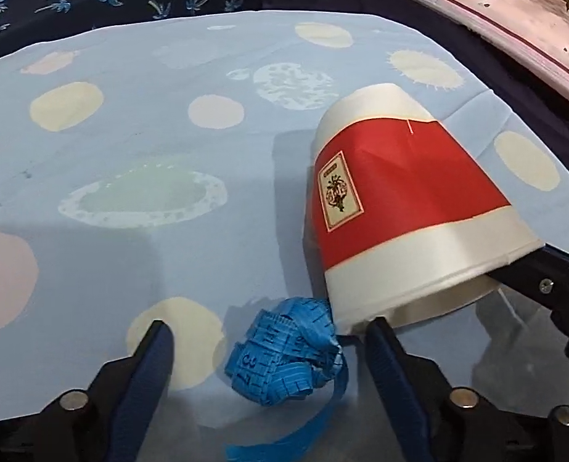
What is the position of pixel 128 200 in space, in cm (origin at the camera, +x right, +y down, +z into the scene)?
(-6.6, -1.3, 15.2)

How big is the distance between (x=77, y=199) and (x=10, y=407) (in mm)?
92

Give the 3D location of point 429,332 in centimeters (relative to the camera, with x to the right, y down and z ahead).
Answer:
(5.6, 3.9, 13.4)

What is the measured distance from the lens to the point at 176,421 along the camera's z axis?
105mm

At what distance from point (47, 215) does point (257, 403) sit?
0.115m

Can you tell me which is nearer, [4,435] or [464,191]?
[4,435]

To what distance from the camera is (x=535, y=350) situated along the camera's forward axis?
5.23 inches

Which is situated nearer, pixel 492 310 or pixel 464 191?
pixel 464 191

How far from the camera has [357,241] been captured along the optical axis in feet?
0.384

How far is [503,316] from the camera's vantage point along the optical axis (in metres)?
0.141

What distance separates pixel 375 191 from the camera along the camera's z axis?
119 mm

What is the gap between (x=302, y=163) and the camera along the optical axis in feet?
0.585

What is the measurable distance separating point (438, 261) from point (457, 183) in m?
0.034

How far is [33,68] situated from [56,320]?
195 millimetres

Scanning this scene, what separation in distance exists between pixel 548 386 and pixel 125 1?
0.588 m

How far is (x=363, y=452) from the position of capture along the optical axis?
0.348ft

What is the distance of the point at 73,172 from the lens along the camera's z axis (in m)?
0.156

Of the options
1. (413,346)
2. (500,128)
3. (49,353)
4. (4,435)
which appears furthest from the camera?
(500,128)

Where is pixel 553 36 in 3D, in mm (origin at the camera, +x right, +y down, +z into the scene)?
(301, -211, 298)

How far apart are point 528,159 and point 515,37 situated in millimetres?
208

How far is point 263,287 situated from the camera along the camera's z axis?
13.8 centimetres

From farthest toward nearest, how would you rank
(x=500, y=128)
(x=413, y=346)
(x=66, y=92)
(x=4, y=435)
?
1. (x=500, y=128)
2. (x=66, y=92)
3. (x=413, y=346)
4. (x=4, y=435)

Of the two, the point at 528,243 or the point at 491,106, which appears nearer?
the point at 528,243
